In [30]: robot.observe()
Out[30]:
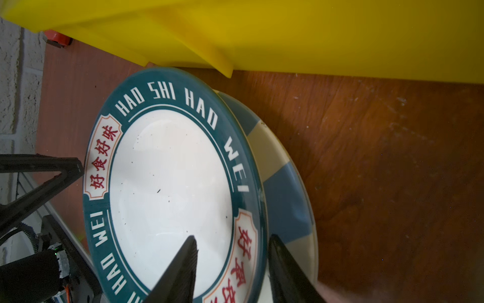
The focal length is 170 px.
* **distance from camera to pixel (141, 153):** 163 mm
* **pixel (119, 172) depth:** 180 mm
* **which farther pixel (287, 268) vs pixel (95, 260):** Pixel (95, 260)
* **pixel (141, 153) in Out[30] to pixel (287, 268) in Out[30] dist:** 150 mm
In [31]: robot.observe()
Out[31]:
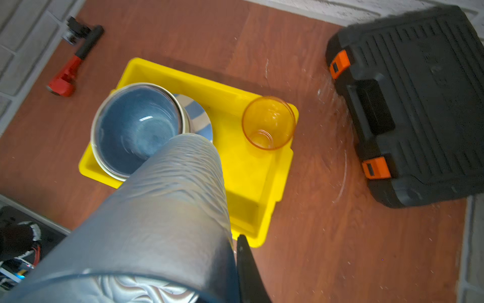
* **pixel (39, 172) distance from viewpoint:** 435 mm
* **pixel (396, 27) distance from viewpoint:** 361 mm
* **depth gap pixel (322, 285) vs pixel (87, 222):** 267 mm
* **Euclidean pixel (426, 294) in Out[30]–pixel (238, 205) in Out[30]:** 100 mm
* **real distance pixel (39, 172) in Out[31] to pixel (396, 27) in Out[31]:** 900 mm
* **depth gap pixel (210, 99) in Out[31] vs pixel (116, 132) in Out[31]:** 99 mm
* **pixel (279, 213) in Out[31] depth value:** 377 mm
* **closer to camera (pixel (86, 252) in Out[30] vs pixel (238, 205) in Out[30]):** Pixel (238, 205) in Out[30]
